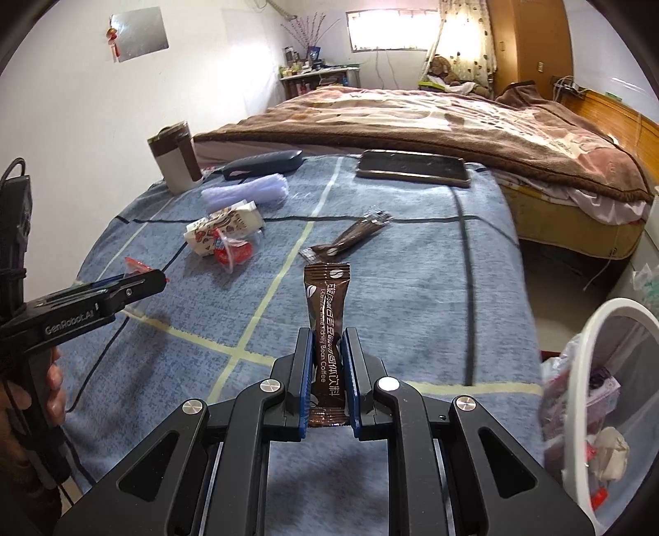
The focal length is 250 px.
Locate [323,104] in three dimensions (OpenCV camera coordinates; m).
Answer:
(0.006, -0.860, 1.079)

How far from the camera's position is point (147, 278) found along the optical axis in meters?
0.157

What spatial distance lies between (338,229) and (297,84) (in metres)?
2.575

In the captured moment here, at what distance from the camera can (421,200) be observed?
257mm

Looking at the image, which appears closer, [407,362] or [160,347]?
[407,362]

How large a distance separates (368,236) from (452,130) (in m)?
0.732

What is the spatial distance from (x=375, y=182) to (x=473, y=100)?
5.391 ft

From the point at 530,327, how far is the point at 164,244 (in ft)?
1.334

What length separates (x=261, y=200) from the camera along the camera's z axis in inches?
11.68

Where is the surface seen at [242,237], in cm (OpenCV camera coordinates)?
(-7.9, -3.8, 24.3)

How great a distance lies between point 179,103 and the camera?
3.703ft

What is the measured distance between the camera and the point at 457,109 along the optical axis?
93.2 cm

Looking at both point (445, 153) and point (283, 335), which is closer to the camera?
point (283, 335)

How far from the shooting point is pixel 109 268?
0.289m

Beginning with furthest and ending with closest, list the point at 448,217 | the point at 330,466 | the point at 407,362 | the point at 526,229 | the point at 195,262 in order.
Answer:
the point at 526,229 > the point at 195,262 > the point at 448,217 > the point at 407,362 > the point at 330,466

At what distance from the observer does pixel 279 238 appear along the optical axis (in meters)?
0.257

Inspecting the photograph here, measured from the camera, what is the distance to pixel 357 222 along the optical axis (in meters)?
0.241
